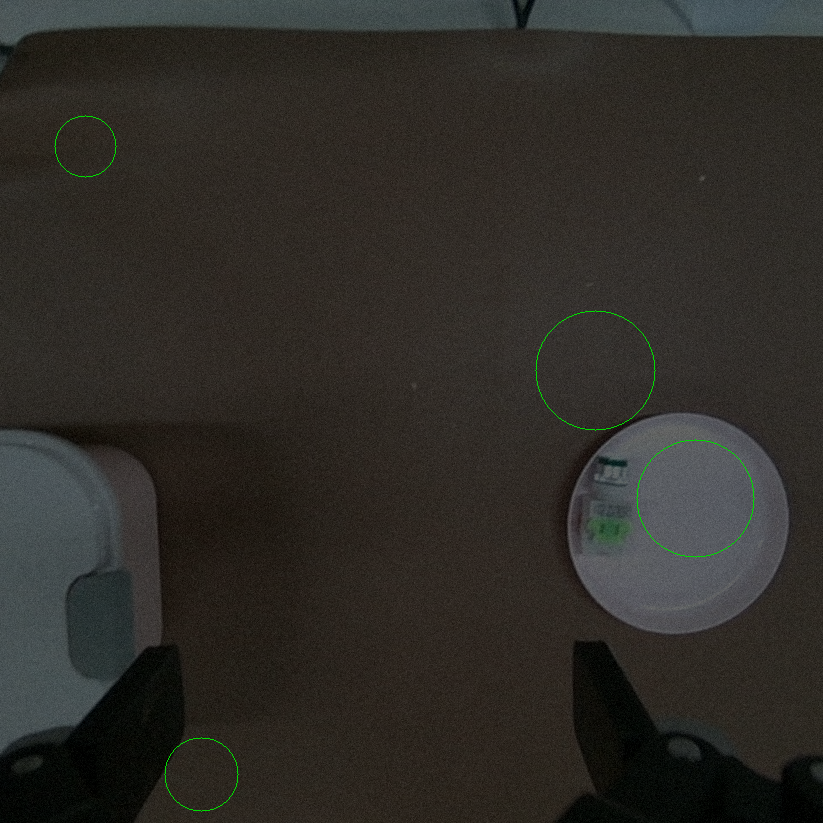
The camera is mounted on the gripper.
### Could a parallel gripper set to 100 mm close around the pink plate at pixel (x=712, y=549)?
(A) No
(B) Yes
A

